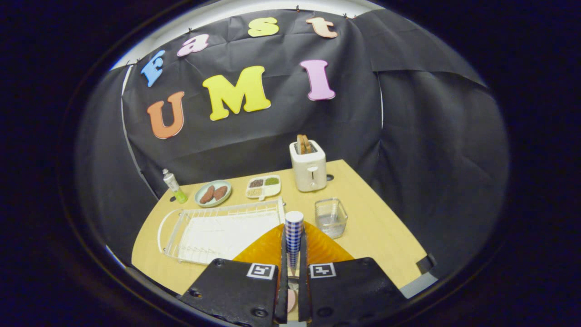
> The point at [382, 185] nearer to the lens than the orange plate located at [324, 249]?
Nope
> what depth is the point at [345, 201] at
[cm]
Around 48.1cm
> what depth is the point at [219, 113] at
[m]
Around 0.651m
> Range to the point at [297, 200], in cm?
Around 52.6cm
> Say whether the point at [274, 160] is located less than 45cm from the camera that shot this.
Nope
